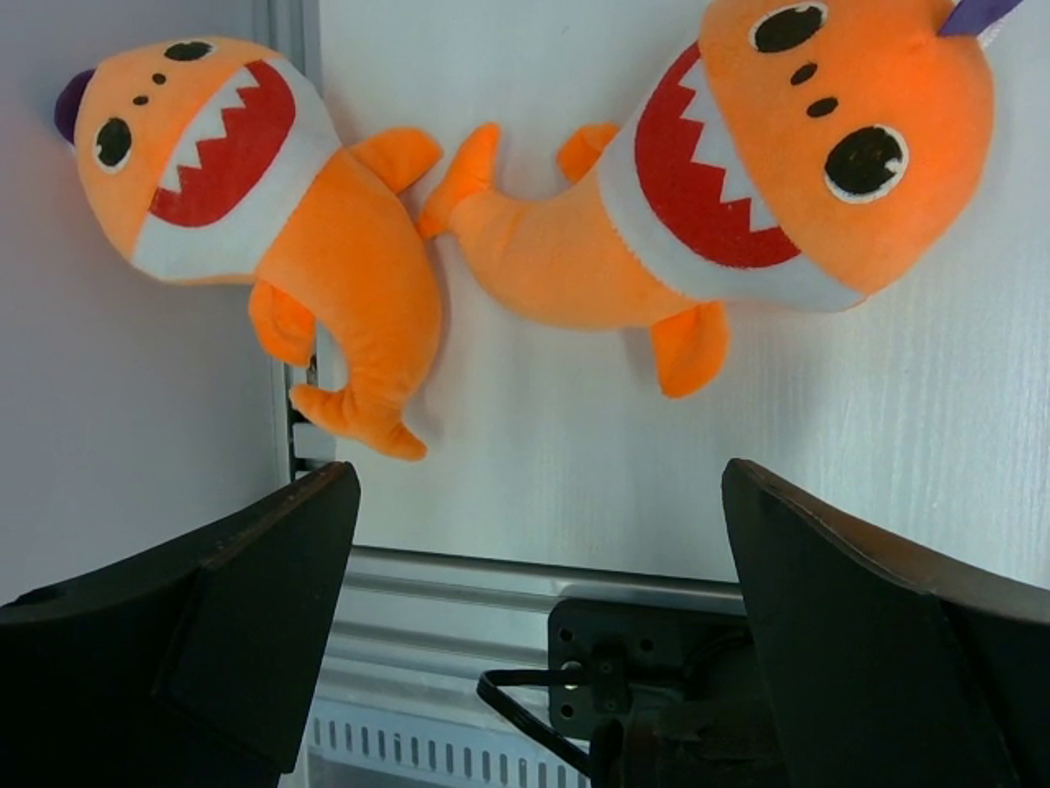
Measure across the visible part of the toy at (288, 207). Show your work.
True size ≈ 18.7 cm
Edge pixels: (115, 56), (439, 339)
Apparent size = √((439 - 115)² + (339 - 56)²) = 430 px
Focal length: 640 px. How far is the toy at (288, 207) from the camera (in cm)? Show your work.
Distance from the camera = focal length × true size / apparent size = 640 × 18.7 / 430 = 27.8 cm
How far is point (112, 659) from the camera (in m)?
0.07
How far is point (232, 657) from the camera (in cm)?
9.0
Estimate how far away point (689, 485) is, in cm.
30.4
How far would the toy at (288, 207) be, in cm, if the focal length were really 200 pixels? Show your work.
Distance from the camera = focal length × true size / apparent size = 200 × 18.7 / 430 = 8.7 cm
